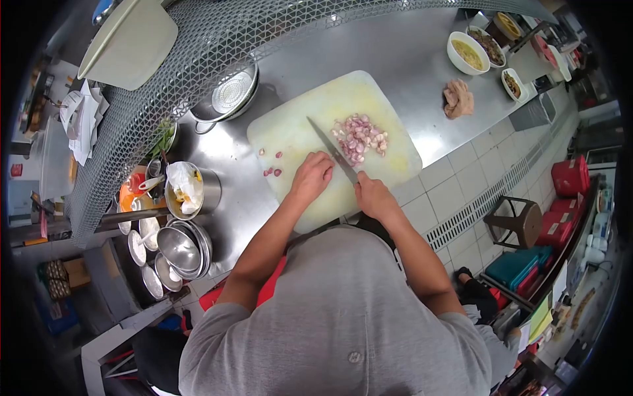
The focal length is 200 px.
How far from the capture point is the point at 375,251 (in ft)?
1.173

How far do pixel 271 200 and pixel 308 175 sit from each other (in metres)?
0.167

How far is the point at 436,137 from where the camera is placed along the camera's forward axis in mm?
512

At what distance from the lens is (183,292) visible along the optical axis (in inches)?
53.30

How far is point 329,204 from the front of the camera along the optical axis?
1.648 ft

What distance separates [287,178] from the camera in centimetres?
51.0

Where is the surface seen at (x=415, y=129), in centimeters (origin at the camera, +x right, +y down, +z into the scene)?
(27.6, -19.2, 52.2)

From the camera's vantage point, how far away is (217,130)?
1.860 ft

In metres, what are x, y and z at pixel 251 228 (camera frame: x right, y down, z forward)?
(-0.197, 0.094, 0.555)

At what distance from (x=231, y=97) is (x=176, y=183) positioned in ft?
0.969

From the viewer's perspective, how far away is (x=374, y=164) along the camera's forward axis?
500mm

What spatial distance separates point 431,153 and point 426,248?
0.296 m

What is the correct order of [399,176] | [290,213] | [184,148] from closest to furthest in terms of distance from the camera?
1. [290,213]
2. [399,176]
3. [184,148]

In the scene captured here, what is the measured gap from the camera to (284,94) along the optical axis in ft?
1.769

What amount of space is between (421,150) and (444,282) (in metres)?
0.361

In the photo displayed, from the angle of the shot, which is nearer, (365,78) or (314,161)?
(314,161)

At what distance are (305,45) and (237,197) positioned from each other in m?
0.533

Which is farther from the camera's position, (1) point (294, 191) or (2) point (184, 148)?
(2) point (184, 148)

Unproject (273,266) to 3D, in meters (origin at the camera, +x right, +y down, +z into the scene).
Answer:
(-0.094, 0.140, 0.380)

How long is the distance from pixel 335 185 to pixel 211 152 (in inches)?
15.76

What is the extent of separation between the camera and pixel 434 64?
1.651 ft

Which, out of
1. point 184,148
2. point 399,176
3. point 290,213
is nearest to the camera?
point 290,213

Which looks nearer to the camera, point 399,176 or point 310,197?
point 310,197
